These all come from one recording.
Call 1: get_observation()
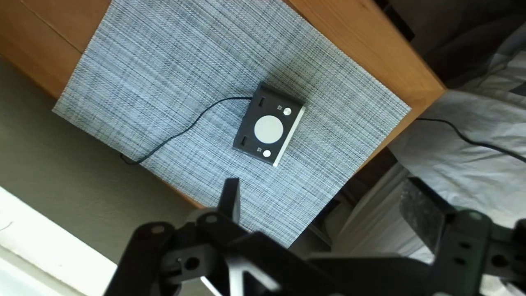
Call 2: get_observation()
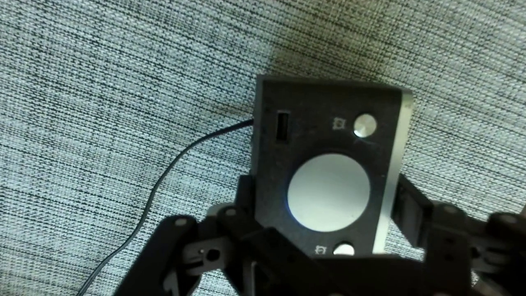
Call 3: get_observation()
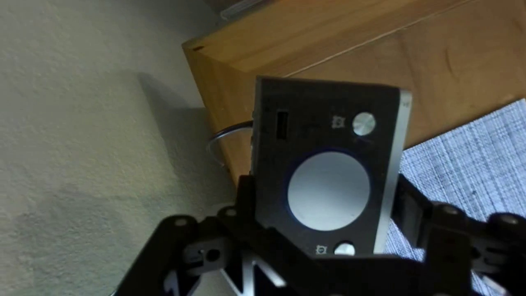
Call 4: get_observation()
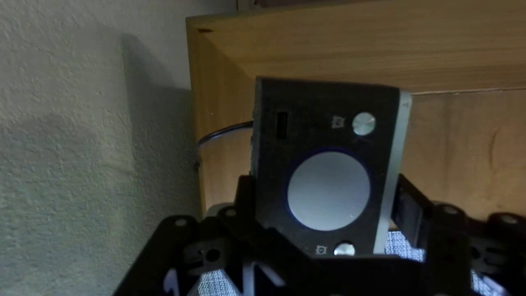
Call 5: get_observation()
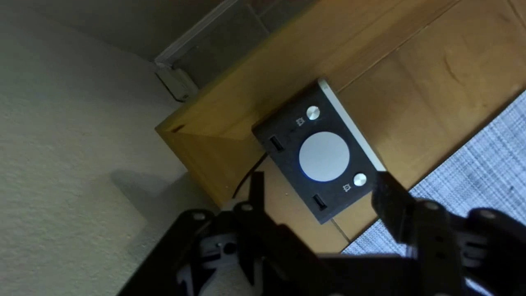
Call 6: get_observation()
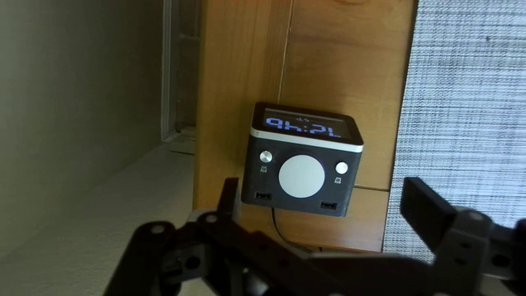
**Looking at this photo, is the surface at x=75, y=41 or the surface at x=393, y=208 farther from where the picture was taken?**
the surface at x=75, y=41

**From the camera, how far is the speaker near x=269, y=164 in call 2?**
14.3 cm

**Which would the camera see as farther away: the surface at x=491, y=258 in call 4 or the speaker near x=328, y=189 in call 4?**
the speaker near x=328, y=189 in call 4

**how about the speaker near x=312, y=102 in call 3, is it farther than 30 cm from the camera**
no

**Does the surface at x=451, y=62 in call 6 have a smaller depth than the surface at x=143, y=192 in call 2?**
no

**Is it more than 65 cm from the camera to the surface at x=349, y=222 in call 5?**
no

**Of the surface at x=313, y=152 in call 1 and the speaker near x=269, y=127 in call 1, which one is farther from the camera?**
the surface at x=313, y=152 in call 1

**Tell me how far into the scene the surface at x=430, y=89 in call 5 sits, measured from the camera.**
29.4 cm

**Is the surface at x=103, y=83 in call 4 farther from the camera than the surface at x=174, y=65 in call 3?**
no

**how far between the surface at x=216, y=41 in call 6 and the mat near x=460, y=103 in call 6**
25.0 cm

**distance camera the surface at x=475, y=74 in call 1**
75.4 cm

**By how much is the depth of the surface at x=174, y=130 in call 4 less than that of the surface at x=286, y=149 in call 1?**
8.1 cm

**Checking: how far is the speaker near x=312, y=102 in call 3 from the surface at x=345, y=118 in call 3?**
1.7 cm

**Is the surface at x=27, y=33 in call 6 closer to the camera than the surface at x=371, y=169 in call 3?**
no

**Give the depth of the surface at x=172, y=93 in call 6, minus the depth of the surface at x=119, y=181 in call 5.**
55.1 cm

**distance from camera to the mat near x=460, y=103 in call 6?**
30.1 cm

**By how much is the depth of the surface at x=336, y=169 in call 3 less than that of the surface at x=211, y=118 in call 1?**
33.1 cm

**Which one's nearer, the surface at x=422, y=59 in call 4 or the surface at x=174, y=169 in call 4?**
the surface at x=422, y=59 in call 4

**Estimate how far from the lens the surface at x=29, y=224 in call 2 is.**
21.1 cm

